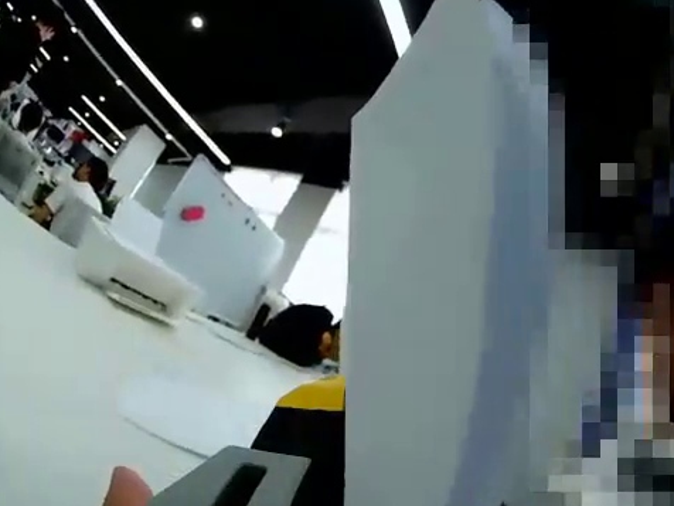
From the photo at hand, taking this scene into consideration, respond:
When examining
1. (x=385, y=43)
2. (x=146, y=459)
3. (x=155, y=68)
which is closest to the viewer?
(x=146, y=459)

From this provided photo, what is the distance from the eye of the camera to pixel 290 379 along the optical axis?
1.054 meters

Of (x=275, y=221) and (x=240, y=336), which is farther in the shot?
(x=275, y=221)

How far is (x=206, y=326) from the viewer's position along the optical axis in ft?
3.769

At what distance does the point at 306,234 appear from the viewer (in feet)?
11.119

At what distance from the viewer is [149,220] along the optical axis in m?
0.987

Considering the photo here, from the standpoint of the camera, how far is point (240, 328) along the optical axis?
167.4 centimetres

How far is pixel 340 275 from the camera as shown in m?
3.005

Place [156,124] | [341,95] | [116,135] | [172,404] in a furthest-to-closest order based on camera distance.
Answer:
1. [116,135]
2. [156,124]
3. [341,95]
4. [172,404]

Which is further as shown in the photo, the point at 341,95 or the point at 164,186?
the point at 164,186

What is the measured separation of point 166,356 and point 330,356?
1.246 metres

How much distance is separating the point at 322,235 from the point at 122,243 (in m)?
2.692

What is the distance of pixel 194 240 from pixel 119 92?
4921 millimetres

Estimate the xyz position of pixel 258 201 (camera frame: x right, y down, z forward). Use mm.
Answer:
(-1082, -693, 3969)

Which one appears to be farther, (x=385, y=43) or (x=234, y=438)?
(x=385, y=43)

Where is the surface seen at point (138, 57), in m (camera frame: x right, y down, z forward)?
(-2.591, -2.448, 2.558)

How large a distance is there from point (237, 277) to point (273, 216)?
2268mm

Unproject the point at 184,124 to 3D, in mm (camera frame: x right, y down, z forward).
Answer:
(-2422, -1996, 3948)

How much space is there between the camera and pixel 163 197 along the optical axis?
451.4 centimetres

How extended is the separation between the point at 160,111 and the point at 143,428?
16.788 feet

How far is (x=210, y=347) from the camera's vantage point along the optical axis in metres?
0.860

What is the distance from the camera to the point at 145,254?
2.632 feet

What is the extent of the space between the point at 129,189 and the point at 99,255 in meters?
5.009
